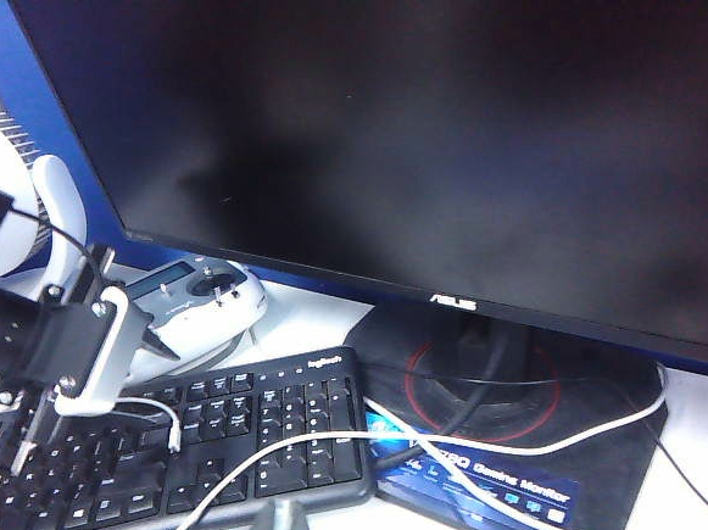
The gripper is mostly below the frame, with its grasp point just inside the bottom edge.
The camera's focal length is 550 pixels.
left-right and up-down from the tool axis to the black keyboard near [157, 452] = 13 centimetres left and 25 centimetres down
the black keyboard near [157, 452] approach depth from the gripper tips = 24 centimetres
